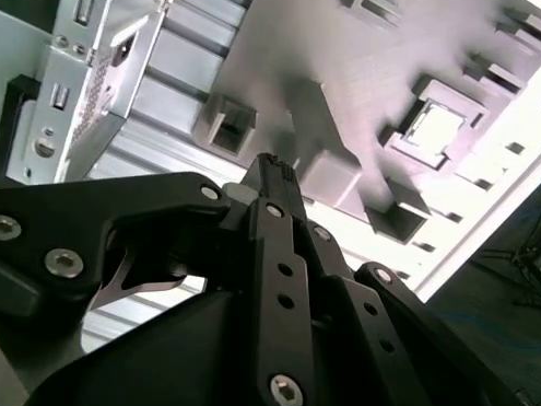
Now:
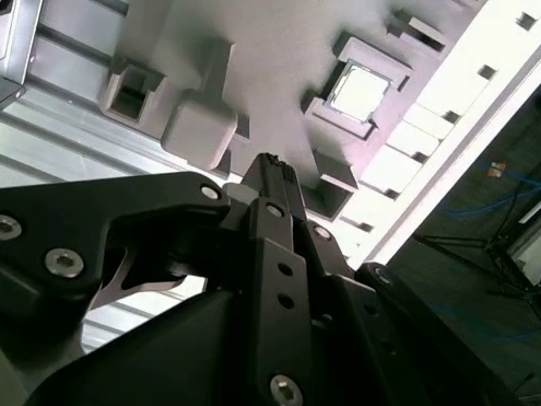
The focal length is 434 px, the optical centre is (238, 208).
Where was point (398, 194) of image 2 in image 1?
[461, 218]
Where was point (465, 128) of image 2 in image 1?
[528, 159]
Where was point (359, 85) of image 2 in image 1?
[436, 122]
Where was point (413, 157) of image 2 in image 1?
[477, 183]
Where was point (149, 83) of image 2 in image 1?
[243, 119]
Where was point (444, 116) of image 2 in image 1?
[508, 147]
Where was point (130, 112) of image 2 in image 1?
[228, 145]
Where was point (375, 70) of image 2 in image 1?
[451, 108]
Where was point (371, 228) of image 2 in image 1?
[433, 248]
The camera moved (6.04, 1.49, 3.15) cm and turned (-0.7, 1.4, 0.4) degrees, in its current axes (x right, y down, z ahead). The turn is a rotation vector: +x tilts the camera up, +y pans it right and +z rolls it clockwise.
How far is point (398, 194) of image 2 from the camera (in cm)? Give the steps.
Same point in image 1: (461, 218)
Lens distortion: small
With the camera's turn undone = (461, 218) rotated by (0.7, -1.4, -0.4) degrees = (448, 211)
Parallax in x = 448 - 398 = 50 px
Pixels from centre = 448 - 238 = 210 px
Depth = (focal length * move right - pixels from centre * move ahead) / parallax = (434 * 6.04 - 210 * 3.15) / 50 = (2621.36 - 661.5) / 50 = 1959.86 / 50 = 39.2 cm
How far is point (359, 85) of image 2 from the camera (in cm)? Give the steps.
Same point in image 1: (436, 122)
Lens distortion: small
With the camera's turn undone = (436, 122) rotated by (0.7, -1.4, -0.4) degrees = (423, 116)
Parallax in x = 423 - 359 = 64 px
Pixels from centre = 423 - 238 = 185 px
Depth = (focal length * move right - pixels from centre * move ahead) / parallax = (434 * 6.04 - 185 * 3.15) / 64 = (2621.36 - 582.75) / 64 = 2038.61 / 64 = 31.9 cm
